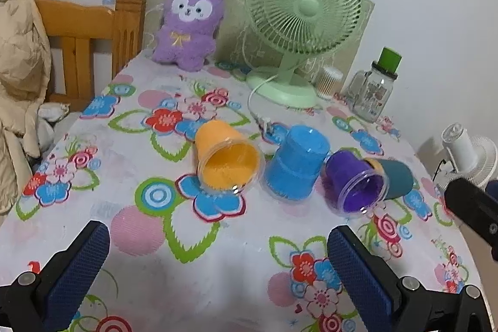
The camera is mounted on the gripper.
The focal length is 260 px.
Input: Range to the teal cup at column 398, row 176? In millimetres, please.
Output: 329
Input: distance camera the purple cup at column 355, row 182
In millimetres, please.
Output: 281
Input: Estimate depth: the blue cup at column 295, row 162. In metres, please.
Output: 0.288
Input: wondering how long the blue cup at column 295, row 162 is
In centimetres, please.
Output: 9.2
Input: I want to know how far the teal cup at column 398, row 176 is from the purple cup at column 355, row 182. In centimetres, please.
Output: 12.1
